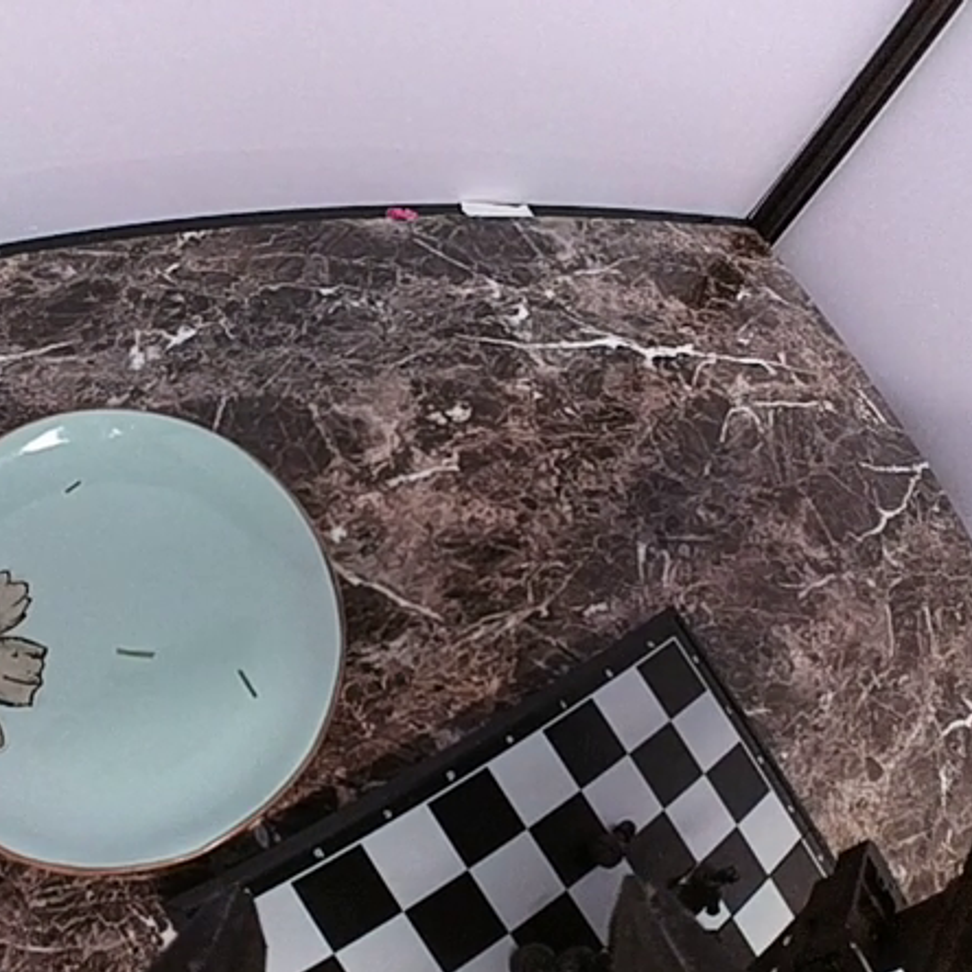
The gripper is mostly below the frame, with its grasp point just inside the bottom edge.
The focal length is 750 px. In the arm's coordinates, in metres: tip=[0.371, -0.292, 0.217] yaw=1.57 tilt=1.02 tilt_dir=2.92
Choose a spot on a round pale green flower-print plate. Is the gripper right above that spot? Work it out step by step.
Round pale green flower-print plate: pixel (136, 550)
Going straight down, the gripper lands at: (262, 940)
Error right in the image ≈ -0.067 m
Error up in the image ≈ 0.155 m
Image right, in the arm's axes = (cos(yaw), sin(yaw)) = (cos(1.57), sin(1.57)) = (0.001, 1.000)
Image up, in the arm's axes = (-sin(yaw), cos(yaw)) = (-1.000, 0.001)
Move = error right × image right + error up × image up = -0.067 × (0.001, 1.000) + 0.155 × (-1.000, 0.001) = (-0.155, -0.067) m
New position = tip + move = (0.371, -0.292) + (-0.155, -0.067) = (0.216, -0.359) m
Distance to move = √((-0.155)² + (-0.067)²) = 0.169 m
Lined up (within 0.02 m)? 0.169 ≥ 0.02, so no
